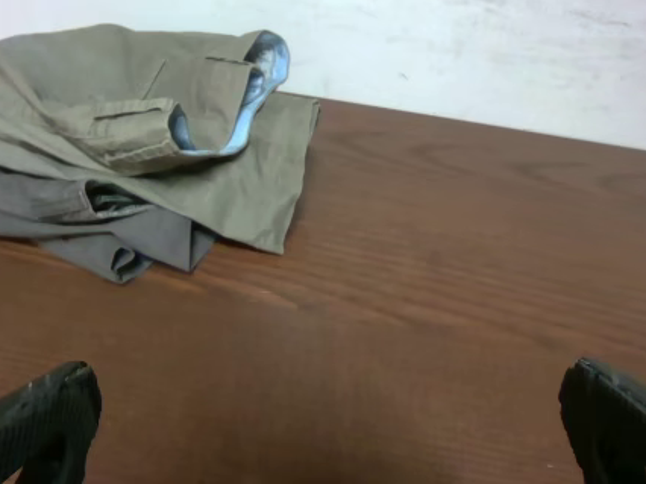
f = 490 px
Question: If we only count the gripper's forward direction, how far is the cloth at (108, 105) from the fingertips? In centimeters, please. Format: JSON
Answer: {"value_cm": 24.2}

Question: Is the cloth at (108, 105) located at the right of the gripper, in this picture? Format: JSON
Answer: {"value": false}

